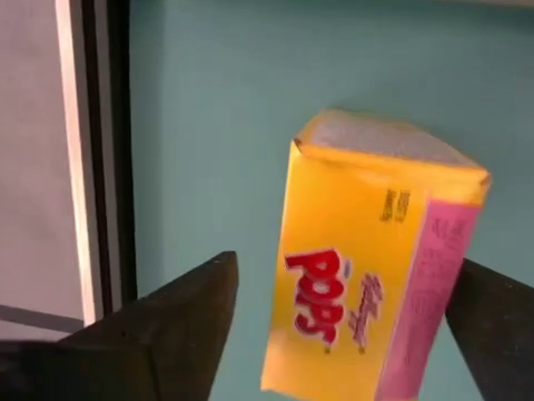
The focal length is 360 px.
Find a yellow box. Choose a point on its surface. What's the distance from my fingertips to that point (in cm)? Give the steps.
Where the fingertips would meet: pixel (339, 267), depth: about 11.0 cm
Yellow box: pixel (369, 256), depth: about 8.1 cm
Ahead = object depth - fingertip depth = 8.1 - 11.0 = -2.9 cm
Right of the fingertips: about 0.4 cm
Down from the fingertips: about -0.7 cm
Distance = sqrt(ahead^2 + right^2 + down^2) = sqrt((-2.9)^2 + 0.4^2 + (-0.7)^2) = 3.0 cm
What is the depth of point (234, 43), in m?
0.185
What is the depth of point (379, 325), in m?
0.085
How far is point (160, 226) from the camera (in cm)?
22.3
